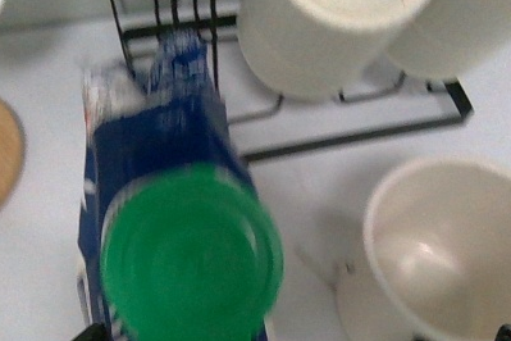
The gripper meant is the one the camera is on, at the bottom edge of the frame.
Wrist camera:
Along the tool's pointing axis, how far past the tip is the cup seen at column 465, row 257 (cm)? 16.5 centimeters along the approach axis.
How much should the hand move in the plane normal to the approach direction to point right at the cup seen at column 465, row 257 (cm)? It's 11.8 centimeters to the right and 9.5 centimeters down.
